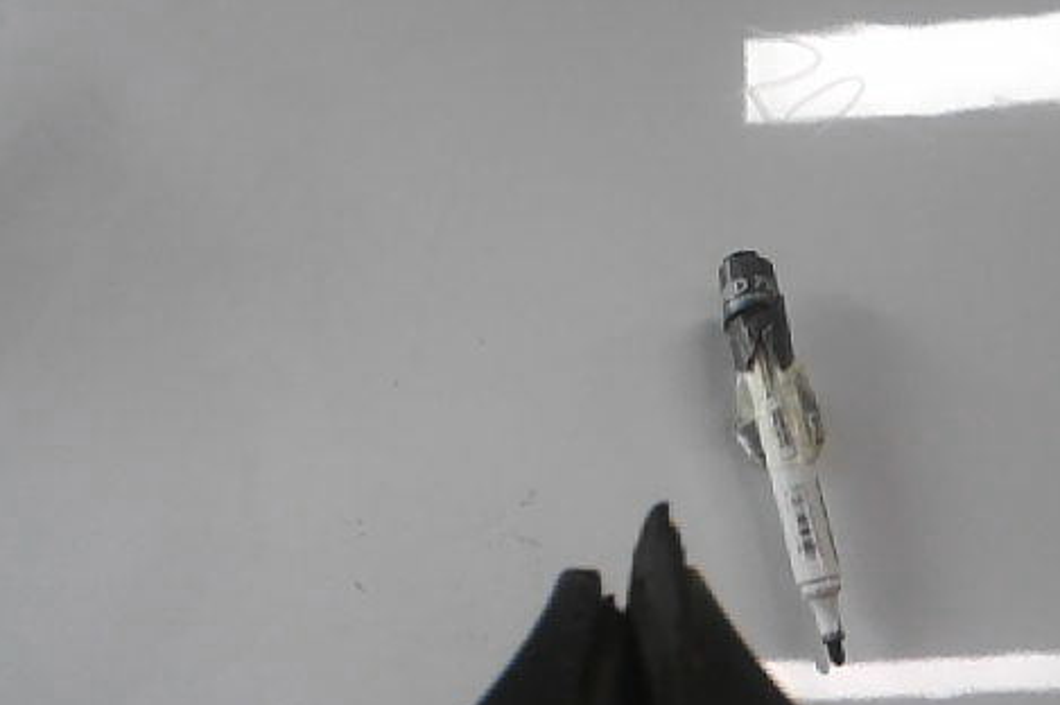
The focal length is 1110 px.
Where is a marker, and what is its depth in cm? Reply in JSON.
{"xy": [776, 405], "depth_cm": 34.1}
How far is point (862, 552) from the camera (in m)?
0.379
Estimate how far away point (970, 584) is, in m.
0.374
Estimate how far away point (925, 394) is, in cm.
39.4
